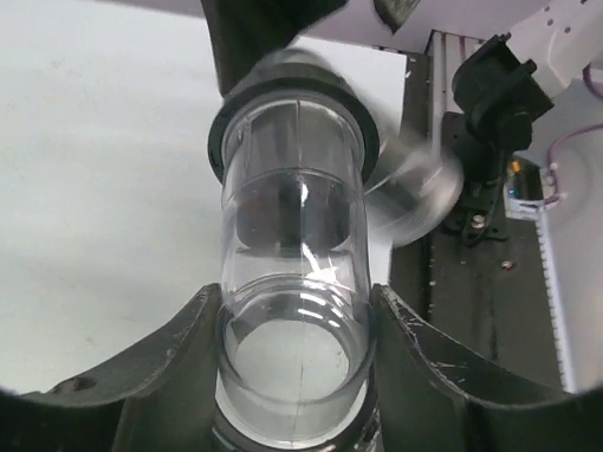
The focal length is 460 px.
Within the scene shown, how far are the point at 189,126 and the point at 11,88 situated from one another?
227 millimetres

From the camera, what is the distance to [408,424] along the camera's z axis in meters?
0.087

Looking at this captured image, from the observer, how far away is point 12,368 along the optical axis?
355mm

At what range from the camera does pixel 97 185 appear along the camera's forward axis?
483mm

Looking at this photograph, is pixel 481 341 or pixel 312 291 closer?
pixel 312 291

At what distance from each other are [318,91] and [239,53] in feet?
0.230

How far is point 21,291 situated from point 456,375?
41.8 cm

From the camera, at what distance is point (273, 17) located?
24.2 centimetres

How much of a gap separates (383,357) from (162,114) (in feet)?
1.686

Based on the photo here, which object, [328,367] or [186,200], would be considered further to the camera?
[186,200]

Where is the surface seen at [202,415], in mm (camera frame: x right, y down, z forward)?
(-22, 42, 100)

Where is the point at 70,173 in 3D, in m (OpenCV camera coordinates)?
(-0.245, -0.055, 0.490)

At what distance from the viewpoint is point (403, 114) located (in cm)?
60.6

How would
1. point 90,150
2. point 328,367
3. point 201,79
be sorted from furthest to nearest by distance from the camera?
point 201,79, point 90,150, point 328,367

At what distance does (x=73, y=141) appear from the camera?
0.519 meters

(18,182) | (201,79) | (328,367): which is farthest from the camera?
(201,79)

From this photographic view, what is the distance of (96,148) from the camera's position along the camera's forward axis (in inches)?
20.31

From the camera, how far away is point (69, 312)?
1.282 feet

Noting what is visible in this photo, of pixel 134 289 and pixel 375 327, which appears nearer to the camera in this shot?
pixel 375 327

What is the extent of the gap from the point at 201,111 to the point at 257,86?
0.422m

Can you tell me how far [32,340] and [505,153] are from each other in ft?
1.531

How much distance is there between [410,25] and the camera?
0.732 meters

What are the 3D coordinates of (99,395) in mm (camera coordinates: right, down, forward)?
(-33, 27, 73)
